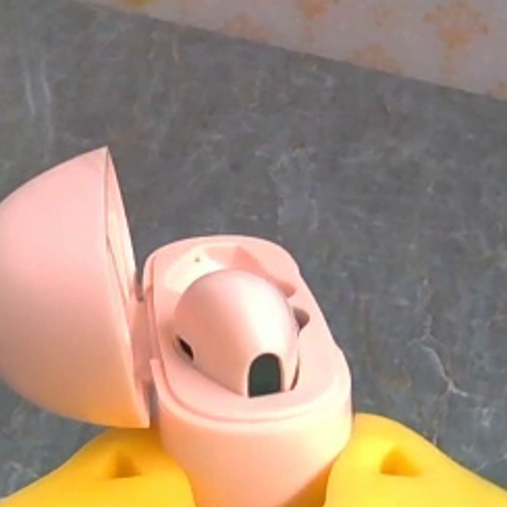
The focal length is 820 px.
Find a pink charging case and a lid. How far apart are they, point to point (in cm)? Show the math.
Pink charging case: pixel (208, 348), depth ≈ 8.1 cm
Lid: pixel (52, 304), depth ≈ 7.5 cm
Offset across the image ≈ 1.5 cm
Depth offset = 8.1 - 7.5 = 0.6 cm
Straight-line distance = √(offset across the image² + depth offset²) = √(1.5² + 0.6²) = 1.6 cm
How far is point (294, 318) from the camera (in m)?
0.08
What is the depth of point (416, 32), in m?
0.77
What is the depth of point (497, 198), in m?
0.59
